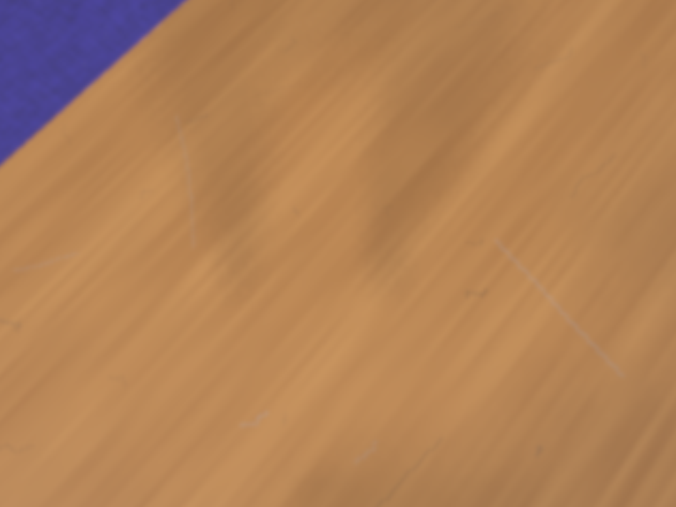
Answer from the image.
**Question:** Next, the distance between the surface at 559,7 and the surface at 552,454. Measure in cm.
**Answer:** ~13.1 centimeters.

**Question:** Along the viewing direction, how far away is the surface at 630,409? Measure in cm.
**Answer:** ~21.4 centimeters.

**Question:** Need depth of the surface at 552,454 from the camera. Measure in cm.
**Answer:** ~20.9 centimeters.

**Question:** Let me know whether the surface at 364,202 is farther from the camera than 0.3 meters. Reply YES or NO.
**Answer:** NO.

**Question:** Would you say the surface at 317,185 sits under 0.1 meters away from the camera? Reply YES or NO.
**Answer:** NO.

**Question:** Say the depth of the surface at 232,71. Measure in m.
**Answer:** ~0.245 meters.

